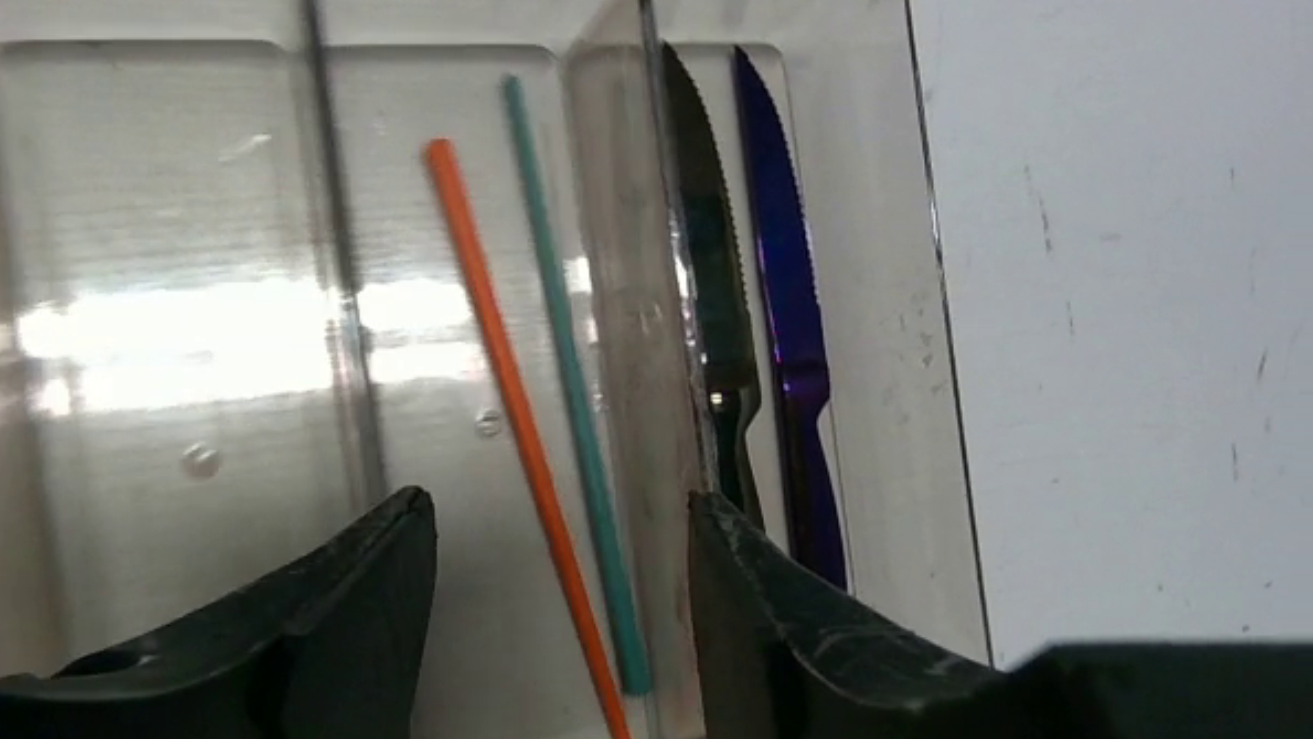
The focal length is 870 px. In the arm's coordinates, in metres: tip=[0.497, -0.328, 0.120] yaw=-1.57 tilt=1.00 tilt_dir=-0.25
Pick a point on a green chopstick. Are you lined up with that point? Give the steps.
Green chopstick: at (634, 669)
Spot straight below the gripper: (439, 496)
Offset right in the image ≈ 0.061 m
Offset up in the image ≈ -0.053 m
Image right, in the arm's axes = (cos(yaw), sin(yaw)) = (cos(-1.57), sin(-1.57)) = (0.001, -1.000)
Image up, in the arm's axes = (-sin(yaw), cos(yaw)) = (1.000, 0.001)
Move = offset right · image right + offset up · image up = 0.061 · (0.001, -1.000) + (-0.053) · (1.000, 0.001) = (-0.053, -0.061) m
Target = tip + move = (0.497, -0.328) + (-0.053, -0.061) = (0.444, -0.389) m
Length of the move = √((-0.053)² + (-0.061)²) = 0.081 m
Lined up (within 0.02 m)? 0.081 ≥ 0.02, so no
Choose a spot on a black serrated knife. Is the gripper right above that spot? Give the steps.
Black serrated knife: at (731, 373)
Spot straight below the gripper: (439, 496)
Offset right in the image ≈ 0.091 m
Offset up in the image ≈ 0.039 m
Image right, in the arm's axes = (cos(yaw), sin(yaw)) = (cos(-1.57), sin(-1.57)) = (0.001, -1.000)
Image up, in the arm's axes = (-sin(yaw), cos(yaw)) = (1.000, 0.001)
Move = offset right · image right + offset up · image up = 0.091 · (0.001, -1.000) + 0.039 · (1.000, 0.001) = (0.039, -0.091) m
Target = tip + move = (0.497, -0.328) + (0.039, -0.091) = (0.536, -0.419) m
Length of the move = √(0.039² + (-0.091)²) = 0.099 m
Lined up (within 0.02 m)? 0.099 ≥ 0.02, so no
